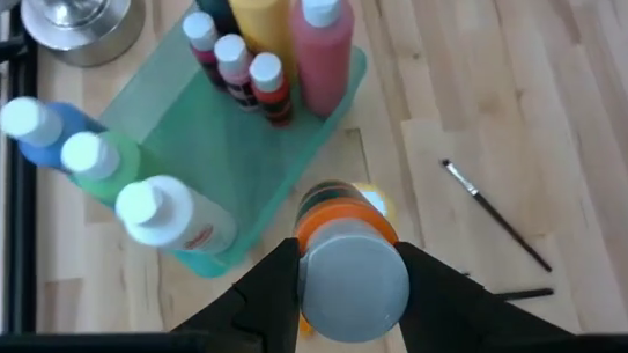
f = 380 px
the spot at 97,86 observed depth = 434 mm
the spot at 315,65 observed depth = 316 mm
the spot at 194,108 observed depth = 423 mm
